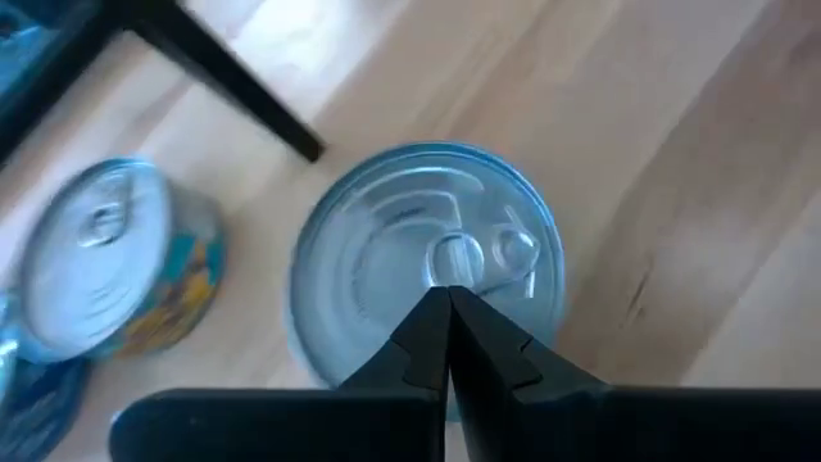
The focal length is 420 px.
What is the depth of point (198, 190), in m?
0.209
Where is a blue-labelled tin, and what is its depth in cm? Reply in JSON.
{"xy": [431, 218], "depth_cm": 14.1}
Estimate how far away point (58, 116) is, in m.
0.268
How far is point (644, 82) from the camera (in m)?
0.155
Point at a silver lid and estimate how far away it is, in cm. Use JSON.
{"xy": [98, 243], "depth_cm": 17.3}
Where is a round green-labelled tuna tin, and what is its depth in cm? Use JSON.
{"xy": [123, 254], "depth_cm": 16.6}
